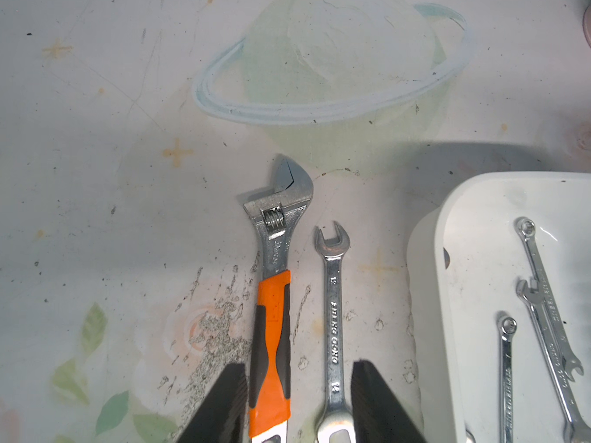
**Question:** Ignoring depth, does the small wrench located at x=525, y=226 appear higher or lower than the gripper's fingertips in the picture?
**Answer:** Higher

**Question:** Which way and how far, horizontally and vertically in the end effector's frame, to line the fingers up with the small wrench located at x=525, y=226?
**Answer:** Right: 19.5 cm and down: 4.7 cm

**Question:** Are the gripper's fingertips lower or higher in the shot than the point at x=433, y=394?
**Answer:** Higher

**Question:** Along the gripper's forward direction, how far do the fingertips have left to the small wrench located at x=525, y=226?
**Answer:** Around 15.3 cm

